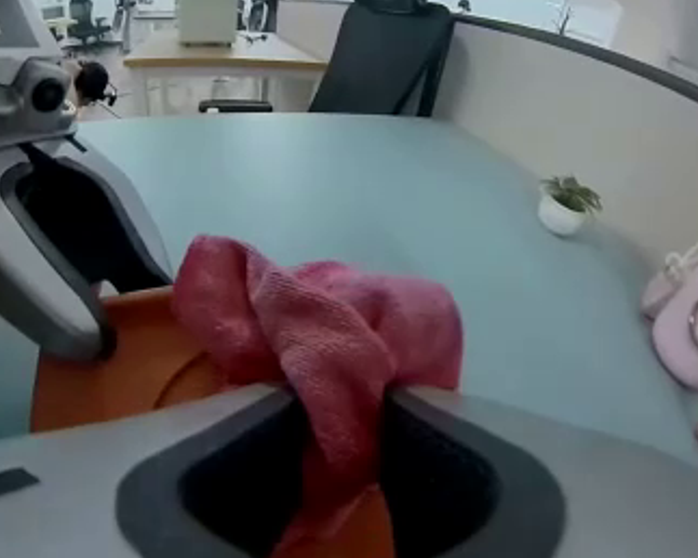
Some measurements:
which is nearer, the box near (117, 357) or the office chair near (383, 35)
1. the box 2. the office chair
1
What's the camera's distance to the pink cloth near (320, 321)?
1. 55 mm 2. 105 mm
2
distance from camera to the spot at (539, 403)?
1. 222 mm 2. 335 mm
1
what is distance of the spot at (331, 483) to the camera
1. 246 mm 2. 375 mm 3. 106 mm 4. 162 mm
3
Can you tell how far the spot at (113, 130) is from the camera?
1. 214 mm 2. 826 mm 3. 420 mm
3
